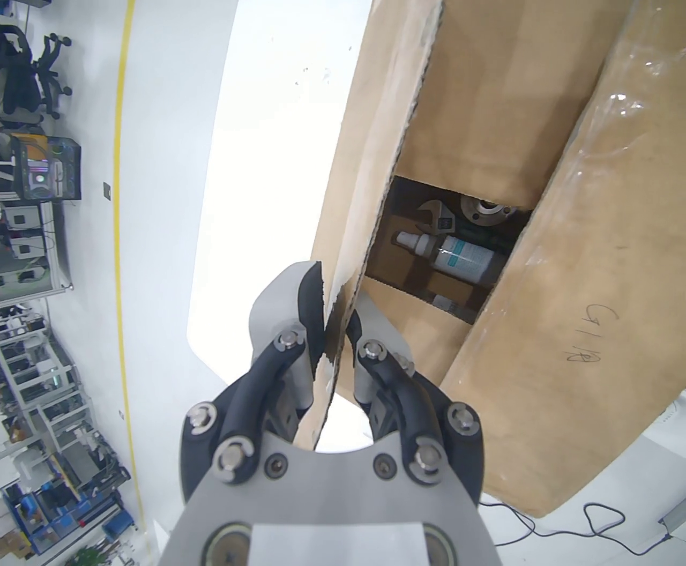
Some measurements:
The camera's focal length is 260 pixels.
What's the camera depth reading for the surface at column 72, row 156 in m? Round it.
1.9 metres
What's the camera depth reading for the surface at column 151, row 425 in m? Round it.
2.5 metres
What's the camera depth reading for the surface at column 277, row 64 in m? Round it.
0.3 metres
What's the camera depth reading for the surface at column 71, row 508 in m? Round it.
3.2 metres
What's the camera depth reading for the surface at column 79, row 381 in m? Round it.
3.3 metres
What's the camera depth reading for the surface at column 80, row 250 in m? Round it.
2.3 metres
Is the surface at column 532, row 106 nearer than 0.29 metres to the camera or not?
yep
How far apart are the surface at column 277, row 64 and the surface at column 79, row 381 in real space, point to point in m? Round it.
4.9 metres
